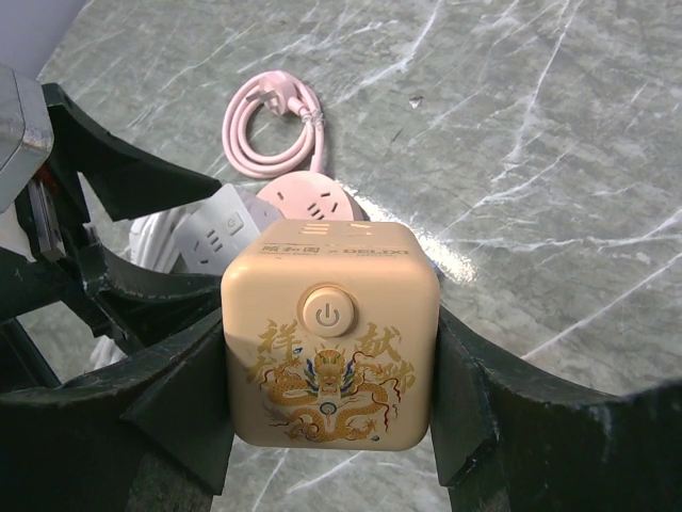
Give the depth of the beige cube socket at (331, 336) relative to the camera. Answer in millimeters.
105 millimeters
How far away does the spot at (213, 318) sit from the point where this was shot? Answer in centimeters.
12.0 centimeters
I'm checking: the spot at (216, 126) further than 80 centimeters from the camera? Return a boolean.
False
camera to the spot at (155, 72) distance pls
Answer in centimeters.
47.7 centimeters
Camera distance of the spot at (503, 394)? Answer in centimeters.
6.7 centimeters
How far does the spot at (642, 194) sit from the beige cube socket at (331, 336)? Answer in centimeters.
26.8 centimeters
